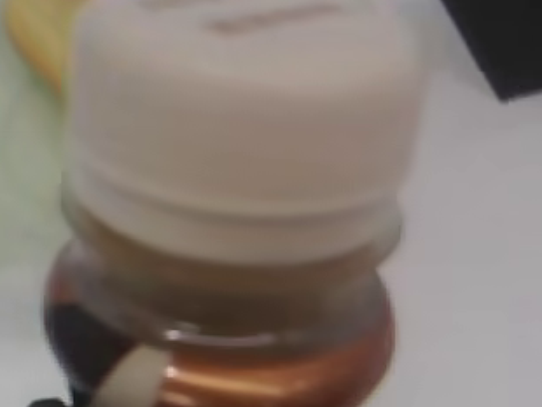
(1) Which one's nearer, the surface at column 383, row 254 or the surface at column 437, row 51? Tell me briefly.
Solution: The surface at column 383, row 254, I think.
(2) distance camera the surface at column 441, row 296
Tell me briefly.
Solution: Depth: 13.2 in.
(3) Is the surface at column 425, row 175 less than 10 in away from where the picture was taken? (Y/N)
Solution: N.
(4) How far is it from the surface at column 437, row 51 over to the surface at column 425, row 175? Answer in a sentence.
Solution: My estimate is 2.8 in.
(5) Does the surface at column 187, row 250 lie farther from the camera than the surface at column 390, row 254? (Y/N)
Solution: N.
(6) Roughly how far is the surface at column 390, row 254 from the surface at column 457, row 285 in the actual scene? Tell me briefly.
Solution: About 1.1 in apart.
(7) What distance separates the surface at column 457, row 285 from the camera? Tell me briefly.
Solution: 13.3 in.
